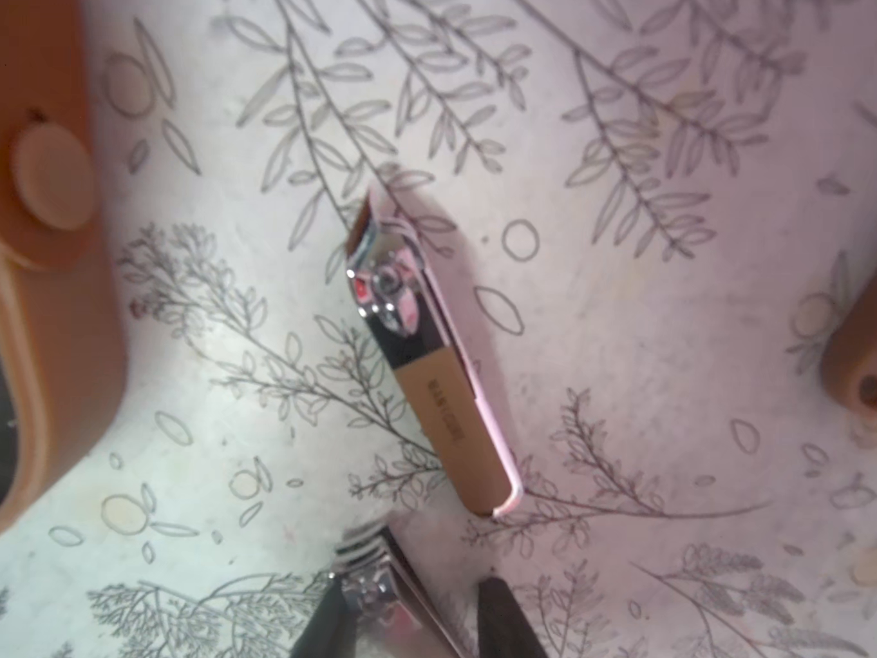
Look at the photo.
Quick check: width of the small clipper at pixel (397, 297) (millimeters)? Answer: 11 mm
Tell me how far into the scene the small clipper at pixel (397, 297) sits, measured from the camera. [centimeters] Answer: 6.2 cm
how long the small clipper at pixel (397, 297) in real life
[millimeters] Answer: 58 mm
